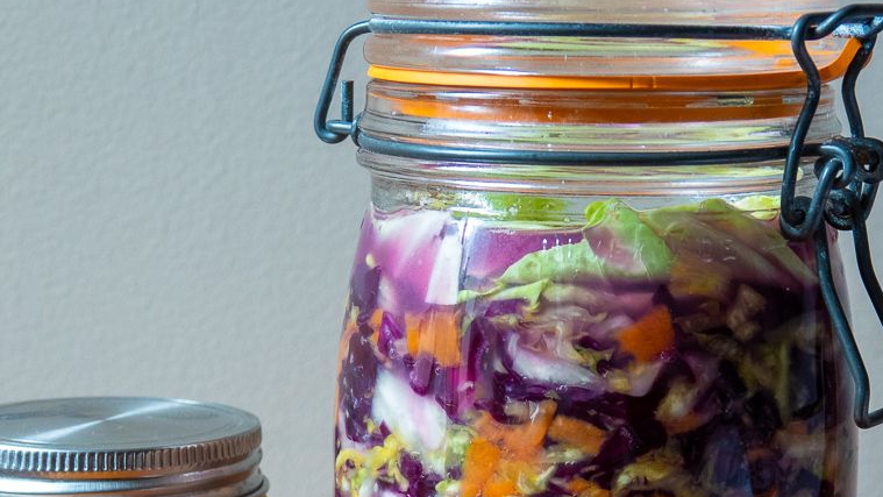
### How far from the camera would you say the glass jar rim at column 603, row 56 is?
approximately 539 mm

